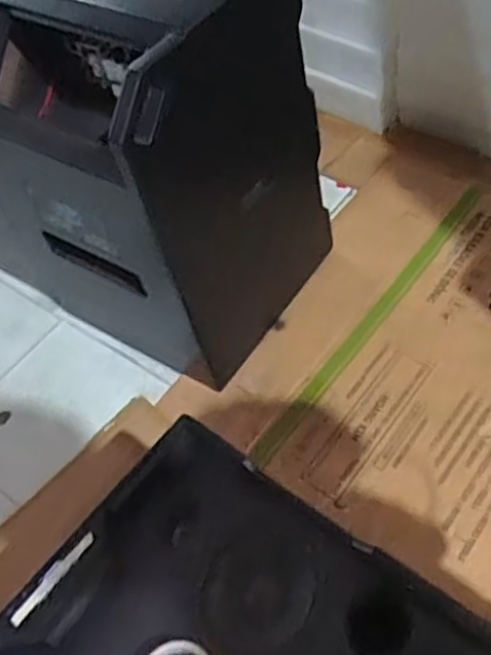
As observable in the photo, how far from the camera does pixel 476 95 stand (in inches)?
70.50

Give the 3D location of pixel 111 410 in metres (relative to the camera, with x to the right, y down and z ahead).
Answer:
(-0.310, 0.189, 1.695)

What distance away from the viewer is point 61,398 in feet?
5.731

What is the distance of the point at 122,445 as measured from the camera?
1.544 metres

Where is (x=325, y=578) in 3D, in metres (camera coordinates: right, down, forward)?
(0.100, 0.303, 0.874)

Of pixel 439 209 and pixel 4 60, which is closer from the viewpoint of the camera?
pixel 4 60

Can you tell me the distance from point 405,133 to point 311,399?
956 mm

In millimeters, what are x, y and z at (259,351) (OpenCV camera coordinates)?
(37, 54, 1704)

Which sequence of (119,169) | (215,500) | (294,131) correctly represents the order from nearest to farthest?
(215,500)
(119,169)
(294,131)

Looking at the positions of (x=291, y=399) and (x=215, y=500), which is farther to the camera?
(x=291, y=399)

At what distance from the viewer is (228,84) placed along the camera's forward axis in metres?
1.409

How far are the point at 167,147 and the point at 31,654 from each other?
0.924 metres

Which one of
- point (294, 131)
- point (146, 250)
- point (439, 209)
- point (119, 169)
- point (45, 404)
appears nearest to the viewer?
point (119, 169)

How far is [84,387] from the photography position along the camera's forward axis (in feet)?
5.731

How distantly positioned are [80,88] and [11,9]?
0.226 metres

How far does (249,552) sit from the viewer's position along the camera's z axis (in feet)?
3.055

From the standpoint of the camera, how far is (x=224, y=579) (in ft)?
3.016

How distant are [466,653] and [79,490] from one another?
91.3 centimetres

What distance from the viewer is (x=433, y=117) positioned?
1949mm

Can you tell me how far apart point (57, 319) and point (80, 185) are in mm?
708

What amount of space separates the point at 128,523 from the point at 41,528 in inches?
23.11

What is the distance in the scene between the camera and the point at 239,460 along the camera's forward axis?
99.3 cm

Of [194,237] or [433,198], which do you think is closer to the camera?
[194,237]
